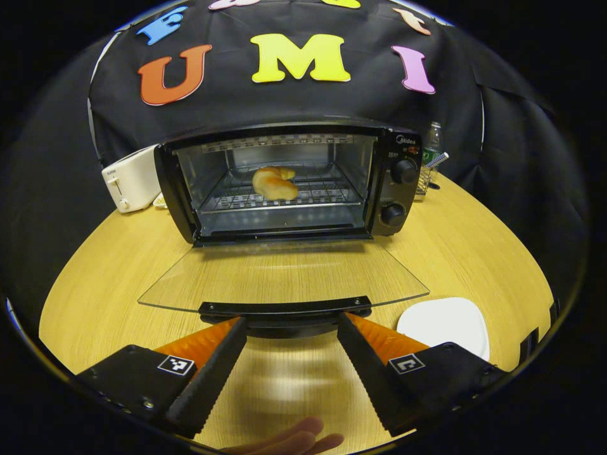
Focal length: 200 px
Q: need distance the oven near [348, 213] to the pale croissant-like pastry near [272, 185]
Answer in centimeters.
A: 11.9 centimeters
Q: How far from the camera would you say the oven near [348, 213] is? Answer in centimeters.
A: 28.7 centimeters
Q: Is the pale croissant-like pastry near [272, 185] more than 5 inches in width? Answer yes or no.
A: no
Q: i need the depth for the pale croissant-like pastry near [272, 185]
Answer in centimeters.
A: 27.6 centimeters
